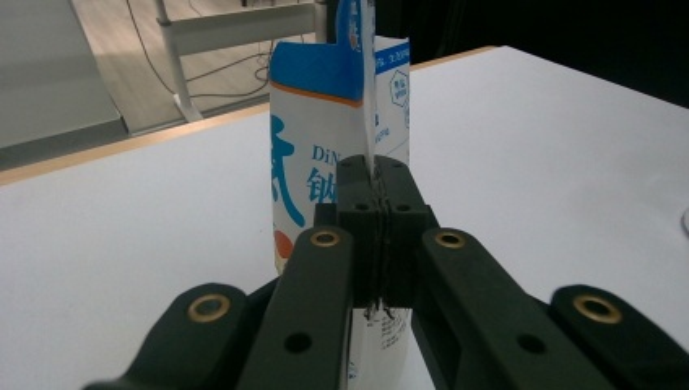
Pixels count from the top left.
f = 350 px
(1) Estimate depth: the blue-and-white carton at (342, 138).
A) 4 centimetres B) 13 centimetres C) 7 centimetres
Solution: B
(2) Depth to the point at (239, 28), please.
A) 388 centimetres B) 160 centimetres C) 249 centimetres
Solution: B
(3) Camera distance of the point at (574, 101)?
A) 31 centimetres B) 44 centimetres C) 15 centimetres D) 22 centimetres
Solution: B
